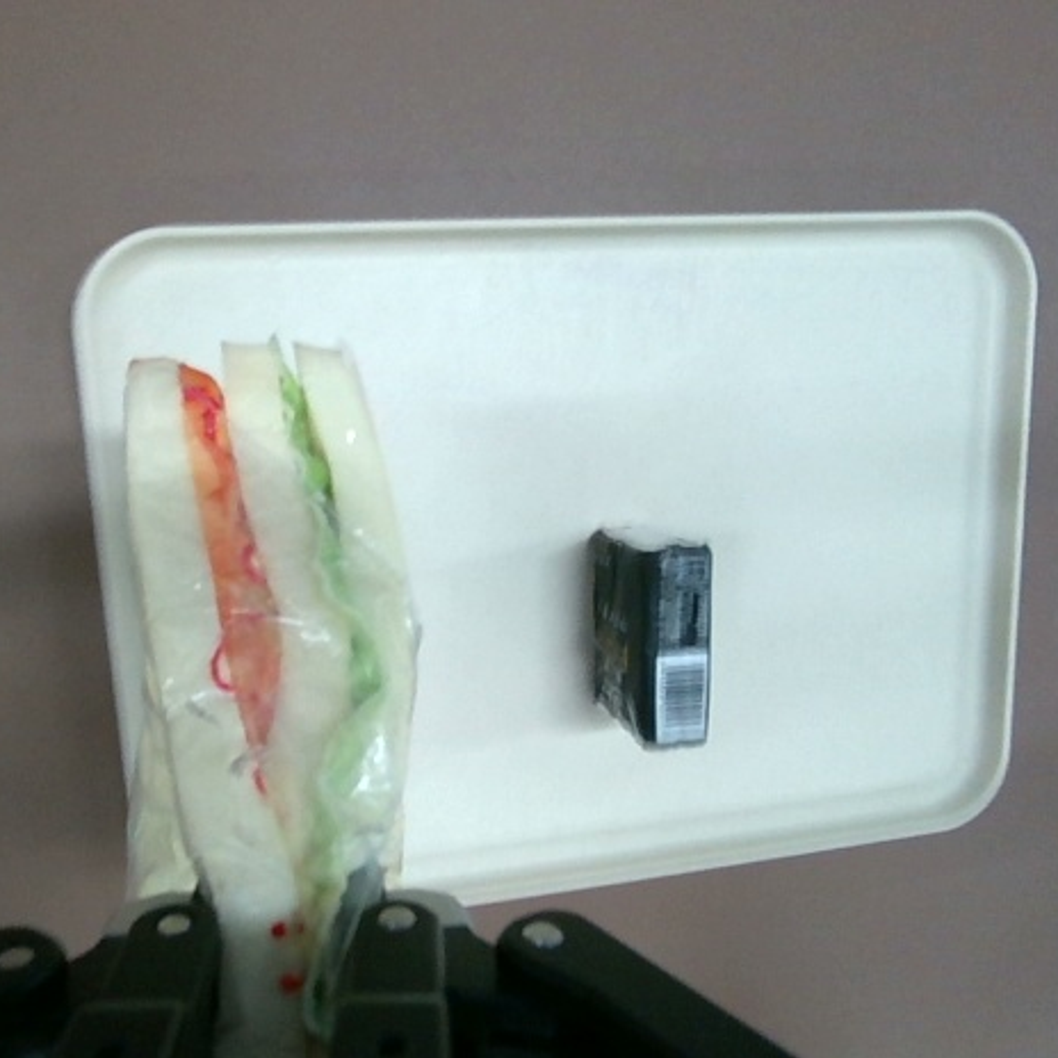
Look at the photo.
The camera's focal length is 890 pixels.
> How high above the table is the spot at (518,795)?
about 0.0 cm
